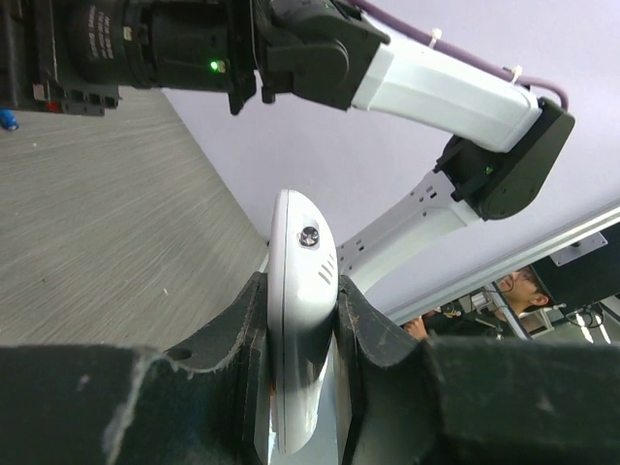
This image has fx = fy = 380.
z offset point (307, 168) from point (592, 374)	72.5 cm
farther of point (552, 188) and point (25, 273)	point (552, 188)
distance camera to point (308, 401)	10.9 cm
